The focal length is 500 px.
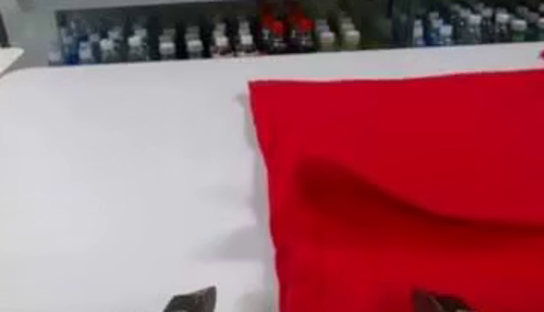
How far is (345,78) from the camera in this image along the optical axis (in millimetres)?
511

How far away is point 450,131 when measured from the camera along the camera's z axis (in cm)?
40.5

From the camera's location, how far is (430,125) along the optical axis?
41.3 cm

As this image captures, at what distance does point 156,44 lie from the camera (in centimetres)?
138.4

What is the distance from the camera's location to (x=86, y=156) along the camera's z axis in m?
0.40

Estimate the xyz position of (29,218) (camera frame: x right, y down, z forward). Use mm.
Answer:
(-158, 41, 327)

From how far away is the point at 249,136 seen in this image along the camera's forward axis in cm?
41.3

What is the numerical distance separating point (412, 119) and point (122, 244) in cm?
25.5

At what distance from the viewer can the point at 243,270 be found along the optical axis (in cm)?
27.9

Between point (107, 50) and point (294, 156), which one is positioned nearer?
point (294, 156)

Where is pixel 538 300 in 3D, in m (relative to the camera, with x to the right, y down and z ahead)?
(0.131, 0.071, 0.240)

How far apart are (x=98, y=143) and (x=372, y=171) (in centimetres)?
22.1

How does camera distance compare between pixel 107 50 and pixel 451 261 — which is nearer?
pixel 451 261

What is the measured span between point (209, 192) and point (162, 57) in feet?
3.51

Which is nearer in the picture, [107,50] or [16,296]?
[16,296]

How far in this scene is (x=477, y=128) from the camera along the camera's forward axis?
40.8 centimetres

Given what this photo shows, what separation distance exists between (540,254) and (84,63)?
127.5 cm
